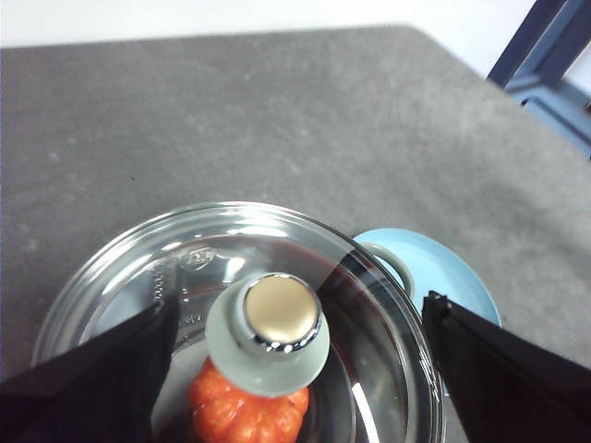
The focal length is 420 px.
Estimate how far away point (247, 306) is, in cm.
21.6
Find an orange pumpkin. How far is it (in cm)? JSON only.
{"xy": [248, 411], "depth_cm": 24.9}
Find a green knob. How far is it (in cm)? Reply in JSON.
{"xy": [268, 332], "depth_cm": 20.9}
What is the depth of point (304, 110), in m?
0.677
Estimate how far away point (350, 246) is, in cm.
33.6
